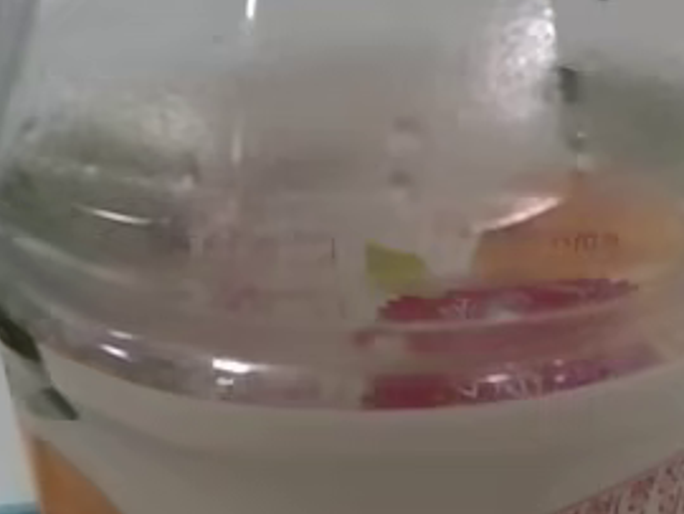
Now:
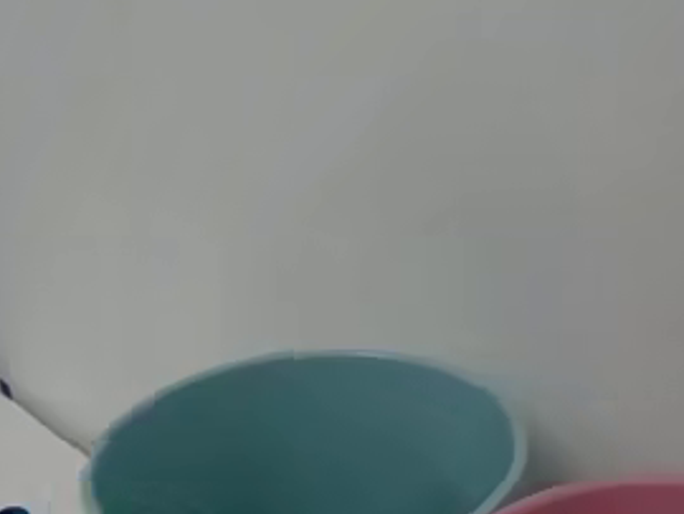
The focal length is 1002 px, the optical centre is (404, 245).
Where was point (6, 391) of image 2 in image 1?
out of view
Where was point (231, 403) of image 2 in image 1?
out of view
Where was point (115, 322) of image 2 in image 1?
out of view
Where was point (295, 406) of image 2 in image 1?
out of view
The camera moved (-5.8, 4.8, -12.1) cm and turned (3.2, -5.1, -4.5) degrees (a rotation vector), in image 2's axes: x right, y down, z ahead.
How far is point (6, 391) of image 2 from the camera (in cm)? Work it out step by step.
In image 1: out of view, so can't triangulate
Depth ≈ 91.3 cm
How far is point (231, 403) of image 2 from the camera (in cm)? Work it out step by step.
In image 1: out of view, so can't triangulate
Depth ≈ 44.3 cm
